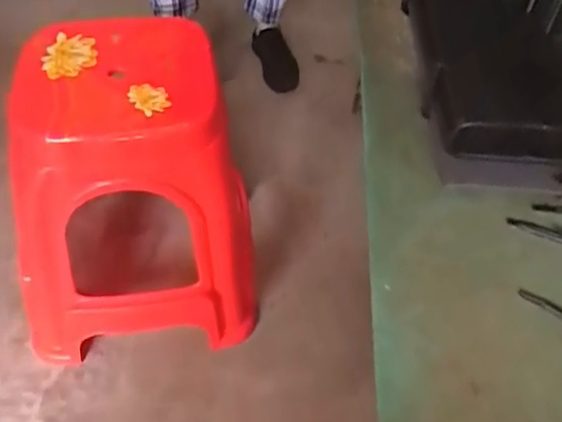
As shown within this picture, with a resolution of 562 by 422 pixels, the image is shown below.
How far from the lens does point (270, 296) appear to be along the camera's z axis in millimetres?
1299

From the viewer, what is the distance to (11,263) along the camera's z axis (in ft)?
4.268

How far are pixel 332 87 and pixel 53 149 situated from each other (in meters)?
0.872

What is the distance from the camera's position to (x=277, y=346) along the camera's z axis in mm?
1224

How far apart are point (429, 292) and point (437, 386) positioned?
0.084 meters

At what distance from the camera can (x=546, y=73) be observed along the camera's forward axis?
0.656 m

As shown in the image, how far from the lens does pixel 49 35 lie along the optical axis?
0.986 meters

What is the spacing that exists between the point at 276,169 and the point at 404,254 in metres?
0.961

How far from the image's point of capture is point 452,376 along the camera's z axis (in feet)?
1.746

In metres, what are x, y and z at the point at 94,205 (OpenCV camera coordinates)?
(-0.357, -0.010, 1.268)

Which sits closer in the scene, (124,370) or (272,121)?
(124,370)

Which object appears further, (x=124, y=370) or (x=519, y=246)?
(x=124, y=370)

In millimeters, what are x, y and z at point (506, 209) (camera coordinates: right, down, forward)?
(208, -2, 631)

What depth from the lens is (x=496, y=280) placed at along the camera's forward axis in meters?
0.588

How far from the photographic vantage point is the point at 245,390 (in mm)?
1157

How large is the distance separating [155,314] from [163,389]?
13.5cm

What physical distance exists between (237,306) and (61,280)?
0.290 m

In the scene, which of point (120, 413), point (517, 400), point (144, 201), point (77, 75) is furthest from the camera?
point (144, 201)

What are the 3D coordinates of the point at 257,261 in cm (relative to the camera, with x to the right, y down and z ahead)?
(-4.7, 10.0, 135.2)

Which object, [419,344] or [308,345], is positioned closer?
[419,344]

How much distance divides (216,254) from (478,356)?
0.558m

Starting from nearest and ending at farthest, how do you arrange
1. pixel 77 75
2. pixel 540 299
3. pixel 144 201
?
pixel 540 299, pixel 77 75, pixel 144 201

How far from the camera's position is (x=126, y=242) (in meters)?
1.333
